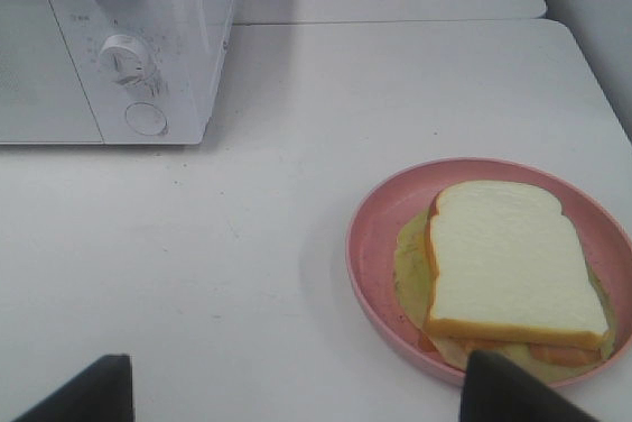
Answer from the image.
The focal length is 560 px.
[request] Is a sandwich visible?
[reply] yes
